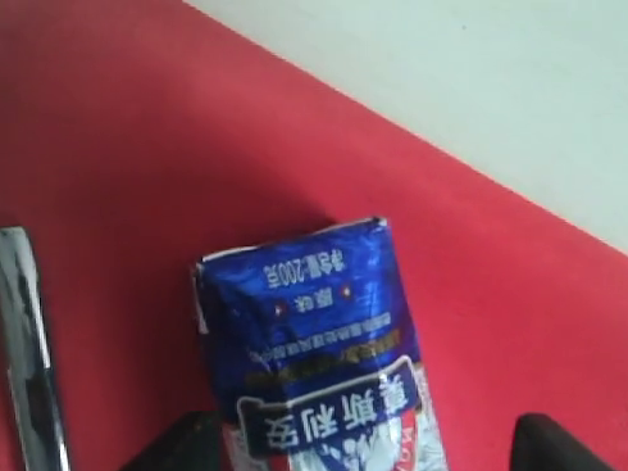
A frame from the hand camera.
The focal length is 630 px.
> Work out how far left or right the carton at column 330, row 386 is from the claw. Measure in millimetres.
left: 7 millimeters
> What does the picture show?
A shiny blue package with white Chinese lettering lies on a red surface, with part of a silvery object at the left and a pale area at the upper right.
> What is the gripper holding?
Nothing that can be seen
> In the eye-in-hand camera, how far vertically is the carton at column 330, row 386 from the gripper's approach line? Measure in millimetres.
up: 2 millimeters
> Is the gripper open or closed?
Open
